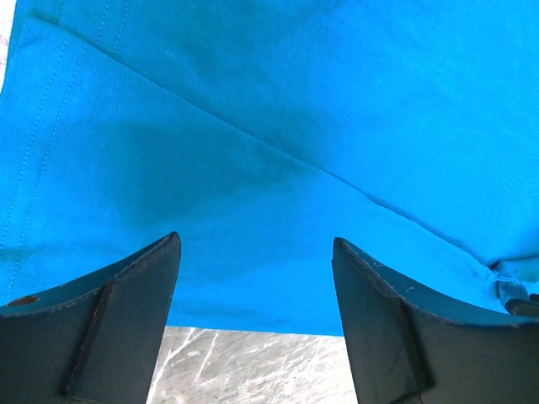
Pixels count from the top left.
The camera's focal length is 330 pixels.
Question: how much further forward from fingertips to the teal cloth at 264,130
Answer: Approximately 63 mm

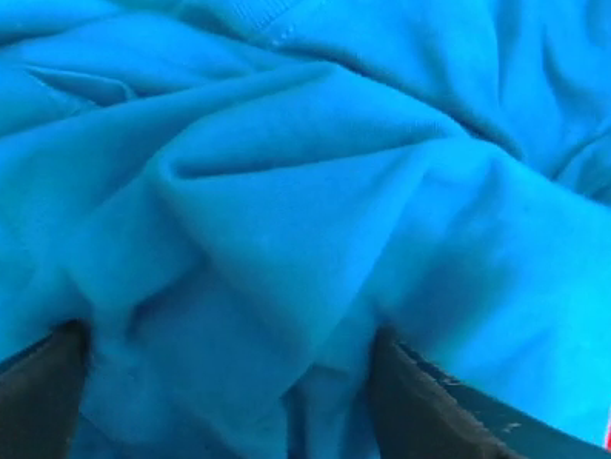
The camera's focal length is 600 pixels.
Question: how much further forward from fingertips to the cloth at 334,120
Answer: Approximately 13 mm

